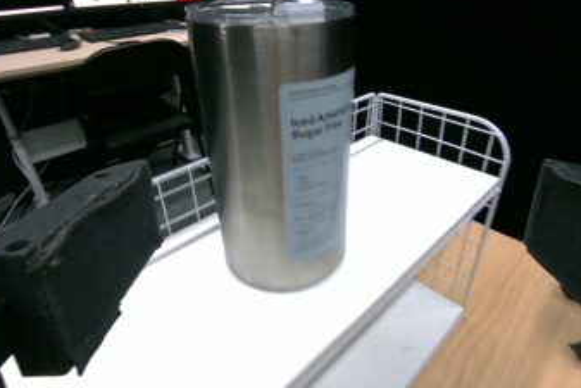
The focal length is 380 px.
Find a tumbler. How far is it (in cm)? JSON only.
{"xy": [278, 137], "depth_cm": 18.0}
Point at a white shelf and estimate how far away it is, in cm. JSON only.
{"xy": [399, 199], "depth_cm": 32.4}
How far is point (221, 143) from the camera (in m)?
0.19
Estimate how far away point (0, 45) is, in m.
1.44
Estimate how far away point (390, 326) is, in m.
0.43
